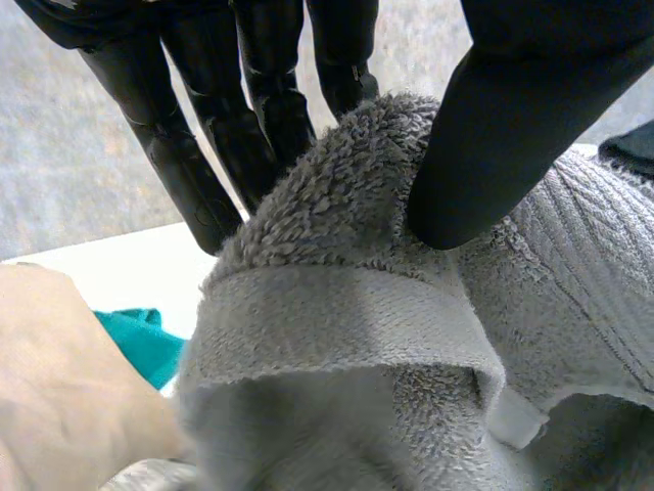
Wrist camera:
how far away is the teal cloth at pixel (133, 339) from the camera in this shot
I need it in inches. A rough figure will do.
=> 14in
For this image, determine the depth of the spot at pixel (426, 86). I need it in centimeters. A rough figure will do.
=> 76cm
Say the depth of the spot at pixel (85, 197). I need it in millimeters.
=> 628mm
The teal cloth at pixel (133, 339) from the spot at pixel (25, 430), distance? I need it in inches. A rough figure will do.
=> 7in
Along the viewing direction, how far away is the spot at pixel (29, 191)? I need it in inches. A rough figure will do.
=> 24in
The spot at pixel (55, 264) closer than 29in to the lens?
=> Yes
